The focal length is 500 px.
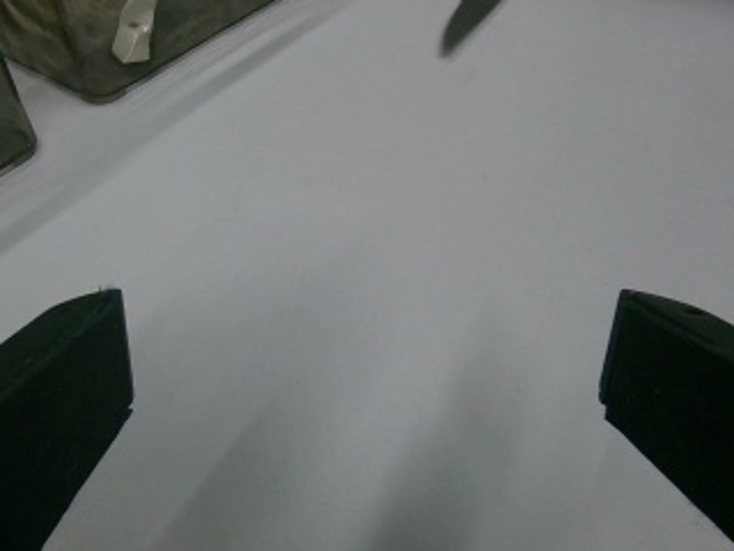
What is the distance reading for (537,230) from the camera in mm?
189

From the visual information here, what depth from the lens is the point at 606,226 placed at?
0.639ft

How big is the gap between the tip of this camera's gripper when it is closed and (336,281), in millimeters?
49

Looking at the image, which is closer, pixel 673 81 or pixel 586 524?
pixel 586 524

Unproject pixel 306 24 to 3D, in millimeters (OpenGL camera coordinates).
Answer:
(-32, 133, -260)

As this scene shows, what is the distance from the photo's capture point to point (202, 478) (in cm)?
11.9

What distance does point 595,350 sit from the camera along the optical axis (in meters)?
0.160

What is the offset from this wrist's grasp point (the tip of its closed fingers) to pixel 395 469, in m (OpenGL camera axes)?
(0.008, -0.042, -0.014)

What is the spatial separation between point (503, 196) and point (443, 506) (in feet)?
0.389

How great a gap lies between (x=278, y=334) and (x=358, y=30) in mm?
188

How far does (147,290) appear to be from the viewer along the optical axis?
0.149 m

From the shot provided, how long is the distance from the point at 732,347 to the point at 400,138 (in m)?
0.158

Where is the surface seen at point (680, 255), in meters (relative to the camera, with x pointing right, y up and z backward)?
(0.113, 0.007, -0.191)

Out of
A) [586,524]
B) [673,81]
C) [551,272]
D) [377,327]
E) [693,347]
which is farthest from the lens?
[673,81]

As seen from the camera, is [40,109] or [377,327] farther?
[40,109]

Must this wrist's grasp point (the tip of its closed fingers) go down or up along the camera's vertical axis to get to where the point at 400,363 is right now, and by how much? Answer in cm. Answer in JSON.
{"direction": "down", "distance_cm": 1.8}

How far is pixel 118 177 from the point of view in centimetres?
17.6

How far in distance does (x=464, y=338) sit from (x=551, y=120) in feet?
0.427

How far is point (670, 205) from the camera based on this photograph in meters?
0.207

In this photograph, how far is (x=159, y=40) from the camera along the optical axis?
0.207 meters

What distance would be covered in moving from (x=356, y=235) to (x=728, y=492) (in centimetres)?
12.3

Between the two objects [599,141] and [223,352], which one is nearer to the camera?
[223,352]

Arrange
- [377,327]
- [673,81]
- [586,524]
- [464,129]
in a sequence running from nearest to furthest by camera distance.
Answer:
1. [586,524]
2. [377,327]
3. [464,129]
4. [673,81]

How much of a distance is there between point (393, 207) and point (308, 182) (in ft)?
0.109

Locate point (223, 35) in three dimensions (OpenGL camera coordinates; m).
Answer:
(-0.072, 0.120, -0.243)

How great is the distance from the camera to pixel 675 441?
0.079 meters

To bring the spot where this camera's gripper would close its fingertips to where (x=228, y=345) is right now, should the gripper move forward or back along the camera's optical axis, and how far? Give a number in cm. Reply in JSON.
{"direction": "forward", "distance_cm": 2.8}
